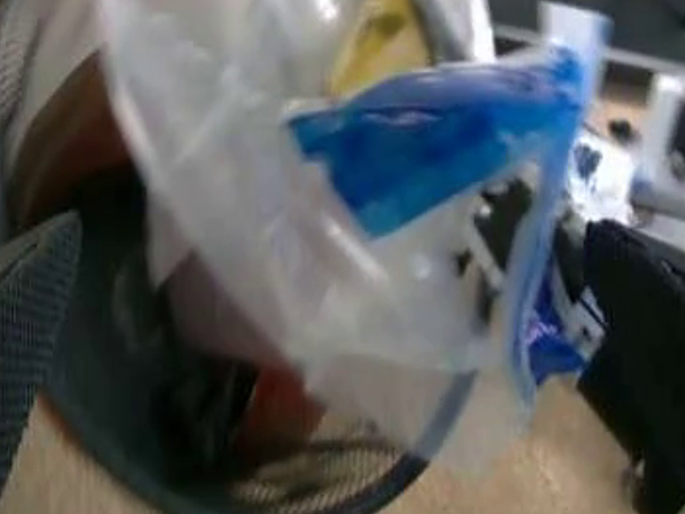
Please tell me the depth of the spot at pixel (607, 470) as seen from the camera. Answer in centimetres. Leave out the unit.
73.0
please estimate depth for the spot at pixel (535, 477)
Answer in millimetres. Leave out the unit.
694
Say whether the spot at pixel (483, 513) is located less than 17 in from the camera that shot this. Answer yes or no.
no
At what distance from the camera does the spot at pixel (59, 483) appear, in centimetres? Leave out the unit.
52.7
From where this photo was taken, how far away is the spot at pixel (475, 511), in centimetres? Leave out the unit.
64.5
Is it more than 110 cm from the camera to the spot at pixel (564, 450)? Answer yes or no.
no
